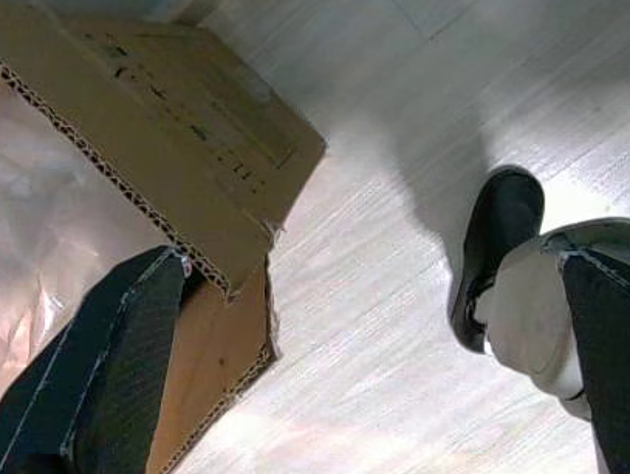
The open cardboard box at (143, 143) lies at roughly 28.1 centimeters from the camera.
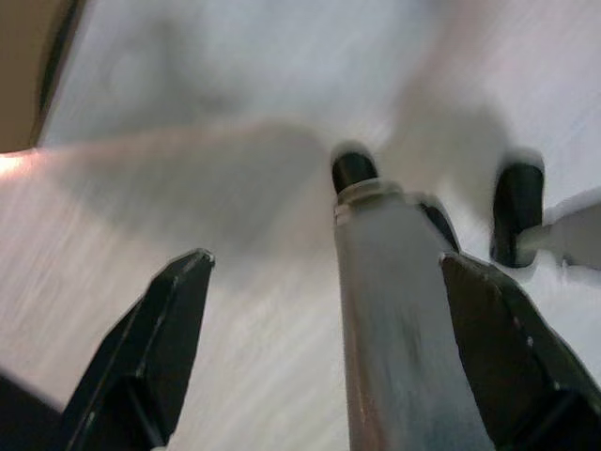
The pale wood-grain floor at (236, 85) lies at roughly 60.1 centimeters from the camera.
